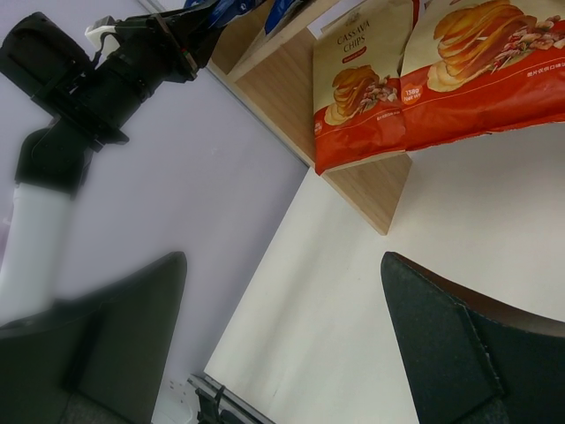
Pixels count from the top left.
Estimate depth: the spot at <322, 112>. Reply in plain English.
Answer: Maybe 55.9 cm.
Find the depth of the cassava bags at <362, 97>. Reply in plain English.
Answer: Roughly 49.9 cm from the viewpoint.
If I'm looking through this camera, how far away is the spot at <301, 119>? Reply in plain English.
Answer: Roughly 57.8 cm from the viewpoint.
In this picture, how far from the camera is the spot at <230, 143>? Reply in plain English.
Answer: The depth is 100.0 cm.
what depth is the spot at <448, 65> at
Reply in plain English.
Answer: Roughly 38.3 cm.
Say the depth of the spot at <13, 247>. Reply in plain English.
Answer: The depth is 36.4 cm.
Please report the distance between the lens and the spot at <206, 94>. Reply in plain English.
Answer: About 95.9 cm.
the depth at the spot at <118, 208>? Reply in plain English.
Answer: Somewhere near 81.1 cm.
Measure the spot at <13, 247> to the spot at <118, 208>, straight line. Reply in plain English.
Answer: Around 46.2 cm.
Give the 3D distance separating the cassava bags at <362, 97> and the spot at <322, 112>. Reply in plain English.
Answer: Around 7.9 cm.
